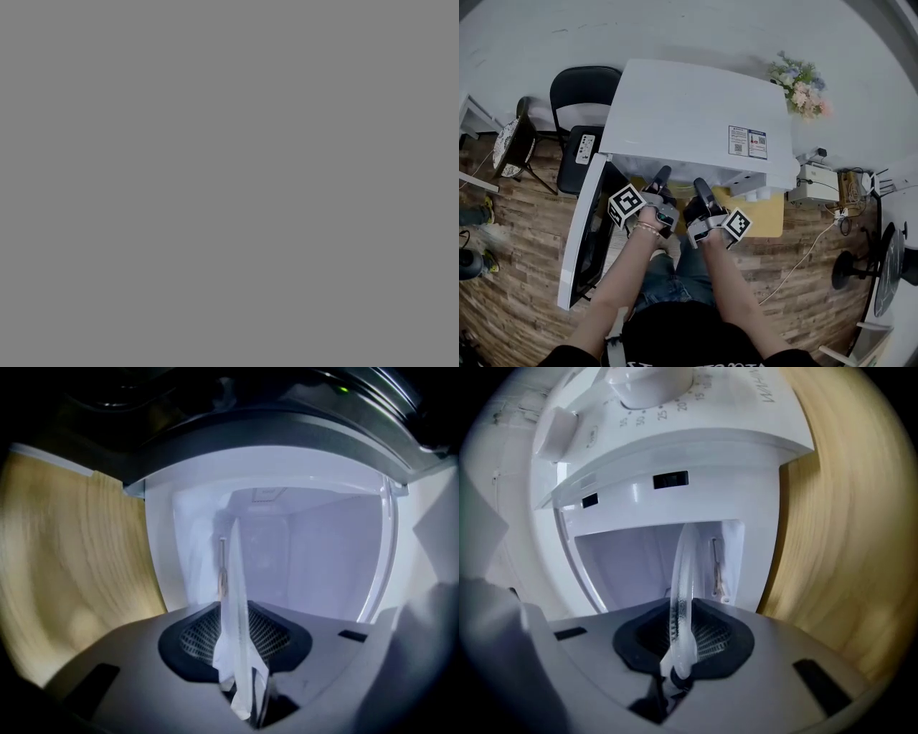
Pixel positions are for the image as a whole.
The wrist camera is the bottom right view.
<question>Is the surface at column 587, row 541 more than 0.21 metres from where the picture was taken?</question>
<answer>no</answer>
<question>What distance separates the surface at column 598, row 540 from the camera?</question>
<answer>about 0.127 metres</answer>
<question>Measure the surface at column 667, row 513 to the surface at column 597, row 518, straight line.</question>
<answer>about 0.068 metres</answer>
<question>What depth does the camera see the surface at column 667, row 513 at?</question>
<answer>about 0.075 metres</answer>
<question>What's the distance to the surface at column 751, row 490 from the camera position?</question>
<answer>about 0.063 metres</answer>
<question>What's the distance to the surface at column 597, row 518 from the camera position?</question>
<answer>about 0.080 metres</answer>
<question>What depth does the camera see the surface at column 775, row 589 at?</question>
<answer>about 0.092 metres</answer>
